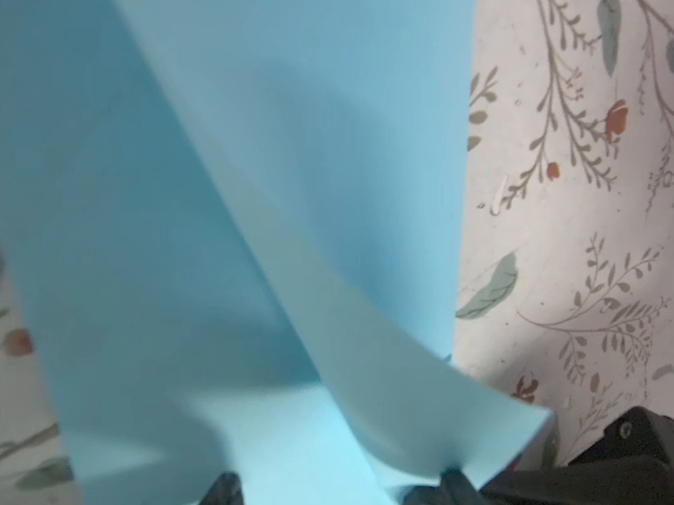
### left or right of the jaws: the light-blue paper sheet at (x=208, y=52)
left

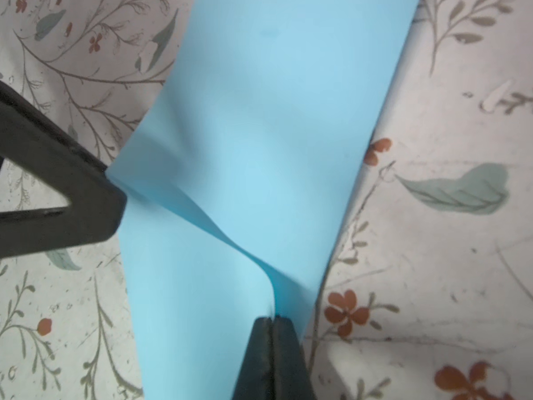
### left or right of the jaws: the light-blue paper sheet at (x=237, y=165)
left

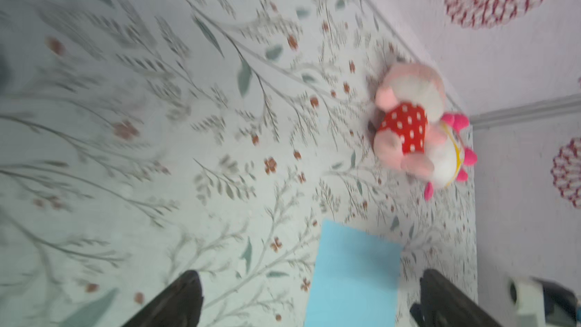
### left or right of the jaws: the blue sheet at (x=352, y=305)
right

